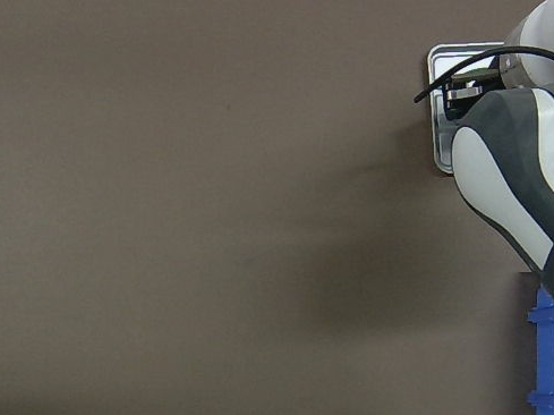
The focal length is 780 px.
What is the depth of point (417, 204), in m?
0.86
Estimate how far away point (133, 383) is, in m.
0.85
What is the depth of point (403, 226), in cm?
86.0
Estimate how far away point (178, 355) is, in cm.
84.7
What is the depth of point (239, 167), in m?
0.87
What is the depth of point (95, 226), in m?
0.86
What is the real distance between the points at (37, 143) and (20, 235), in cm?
10.7
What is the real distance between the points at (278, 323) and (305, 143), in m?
0.21
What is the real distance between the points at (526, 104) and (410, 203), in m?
0.31
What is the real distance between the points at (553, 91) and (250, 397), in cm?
43.5
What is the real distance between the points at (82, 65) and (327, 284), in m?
0.37
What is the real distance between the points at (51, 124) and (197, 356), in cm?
30.9
